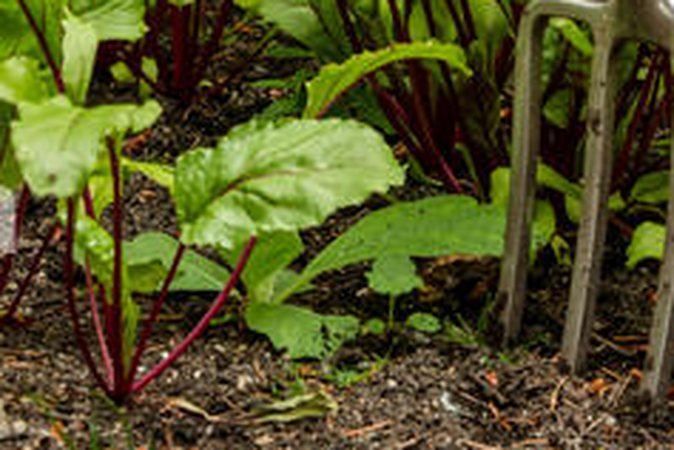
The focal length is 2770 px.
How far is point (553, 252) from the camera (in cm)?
149.3
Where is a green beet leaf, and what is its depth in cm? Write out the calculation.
Position in the image: (277, 180)
Edges: (177, 203), (391, 155)
Apparent size = √((391 − 177)² + (203 − 155)²) = 219 px
Real size ≈ 10.2 cm
Distance from the camera = focal length × real size / apparent size = 2770 × 10.2 / 219 = 129.0 cm
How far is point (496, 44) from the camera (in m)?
1.526
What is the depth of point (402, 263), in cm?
142.3
